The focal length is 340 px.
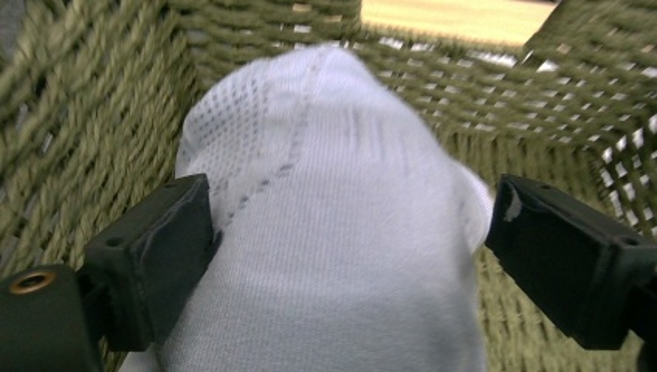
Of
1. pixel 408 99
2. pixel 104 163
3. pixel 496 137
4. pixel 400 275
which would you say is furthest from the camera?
pixel 496 137

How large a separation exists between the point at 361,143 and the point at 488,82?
12.0 centimetres

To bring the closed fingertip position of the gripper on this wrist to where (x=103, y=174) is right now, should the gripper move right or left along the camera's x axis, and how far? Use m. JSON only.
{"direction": "left", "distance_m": 0.084}

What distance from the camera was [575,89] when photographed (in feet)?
0.562

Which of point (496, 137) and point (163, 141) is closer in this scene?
point (163, 141)

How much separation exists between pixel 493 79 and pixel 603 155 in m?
0.100

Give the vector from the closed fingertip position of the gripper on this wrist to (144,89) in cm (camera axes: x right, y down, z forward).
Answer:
(-8.3, -4.6, 2.0)

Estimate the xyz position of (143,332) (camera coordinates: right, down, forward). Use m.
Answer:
(-0.035, 0.027, 0.062)

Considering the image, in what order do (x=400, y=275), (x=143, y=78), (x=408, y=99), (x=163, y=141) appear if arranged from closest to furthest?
1. (x=400, y=275)
2. (x=143, y=78)
3. (x=163, y=141)
4. (x=408, y=99)

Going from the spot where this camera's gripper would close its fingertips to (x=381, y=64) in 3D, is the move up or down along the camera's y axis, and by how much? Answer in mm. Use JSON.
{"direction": "up", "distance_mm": 69}

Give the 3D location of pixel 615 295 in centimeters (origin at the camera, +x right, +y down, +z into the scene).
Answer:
(5.5, 2.1, 6.3)

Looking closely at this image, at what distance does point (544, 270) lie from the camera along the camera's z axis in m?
0.076

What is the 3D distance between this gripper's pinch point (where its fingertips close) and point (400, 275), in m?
0.042

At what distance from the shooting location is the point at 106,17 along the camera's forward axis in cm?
10.5

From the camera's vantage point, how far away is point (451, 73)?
170 mm

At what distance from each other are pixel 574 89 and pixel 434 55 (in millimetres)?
77

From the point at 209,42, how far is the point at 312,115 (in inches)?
4.02

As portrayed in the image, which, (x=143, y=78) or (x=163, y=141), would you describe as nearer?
(x=143, y=78)

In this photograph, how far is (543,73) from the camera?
16.5 centimetres

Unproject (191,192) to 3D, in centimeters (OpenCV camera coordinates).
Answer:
(-3.3, 0.2, 8.0)

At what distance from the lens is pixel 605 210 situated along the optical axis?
7.80 inches

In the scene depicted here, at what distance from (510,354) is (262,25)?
19.4 centimetres

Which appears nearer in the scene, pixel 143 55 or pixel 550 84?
pixel 143 55

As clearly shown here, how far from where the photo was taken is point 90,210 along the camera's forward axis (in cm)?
10.6

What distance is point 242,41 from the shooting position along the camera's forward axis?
0.527ft

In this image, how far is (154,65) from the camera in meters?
0.139

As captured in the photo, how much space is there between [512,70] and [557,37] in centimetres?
2.2
